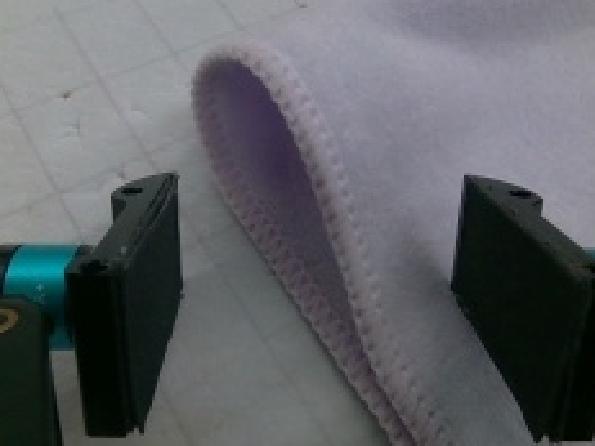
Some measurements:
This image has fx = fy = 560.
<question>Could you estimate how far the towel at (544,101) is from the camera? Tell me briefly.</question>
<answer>The towel at (544,101) is at a depth of 0.137 meters.</answer>
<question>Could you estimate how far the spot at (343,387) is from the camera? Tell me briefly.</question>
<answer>The spot at (343,387) is at a depth of 0.104 meters.</answer>
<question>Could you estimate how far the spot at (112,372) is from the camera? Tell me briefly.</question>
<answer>The spot at (112,372) is at a depth of 0.067 meters.</answer>
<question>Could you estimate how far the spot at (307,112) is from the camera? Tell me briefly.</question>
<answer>The spot at (307,112) is at a depth of 0.084 meters.</answer>
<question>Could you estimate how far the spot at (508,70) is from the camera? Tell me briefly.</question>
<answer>The spot at (508,70) is at a depth of 0.140 meters.</answer>
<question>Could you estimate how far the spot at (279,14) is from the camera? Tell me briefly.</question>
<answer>The spot at (279,14) is at a depth of 0.147 meters.</answer>
